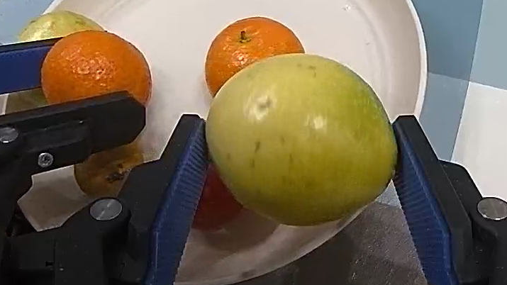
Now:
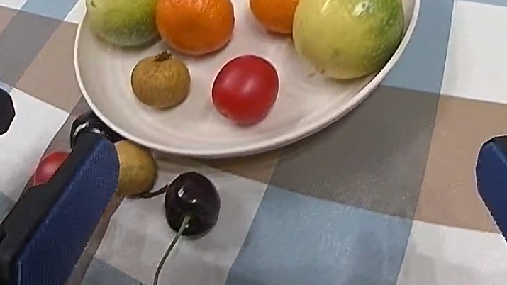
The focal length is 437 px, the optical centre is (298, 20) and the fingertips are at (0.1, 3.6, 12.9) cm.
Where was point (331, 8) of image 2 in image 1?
[266, 116]
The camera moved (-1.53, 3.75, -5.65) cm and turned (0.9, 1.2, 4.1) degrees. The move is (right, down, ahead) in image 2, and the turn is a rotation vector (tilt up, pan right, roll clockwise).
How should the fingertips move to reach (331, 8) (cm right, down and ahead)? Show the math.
Same point in image 1: (266, 116)
Lens distortion: small
Without the rotation = (266, 116) rotated by (-0.9, -1.2, -4.1) degrees = (264, 126)
Parallax in y = 126 - 8 = 118 px
Pixels from centre = 126 - 20 = 106 px
Depth = (focal length * move down - pixels from centre * move ahead) / parallax = (437 * 3.75 - 106 * (-5.65)) / 118 = (1638.75 - (-598.9)) / 118 = 2237.65 / 118 = 19.0 cm
Right of the camera = (x - centre x) * depth / focal length = (331 - 298) * 19.0 / 437 = 1.4 cm
Down from the camera = (y - centre y) * depth / focal length = (8 - 20) * 19.0 / 437 = -0.5 cm
From the fingertips = (right, down, depth) - fingertips = (1.4, -0.5, 19.0) - (0.1, 3.6, 12.9) = (1.3, -4.1, 6.1) cm
Between the fingers? no
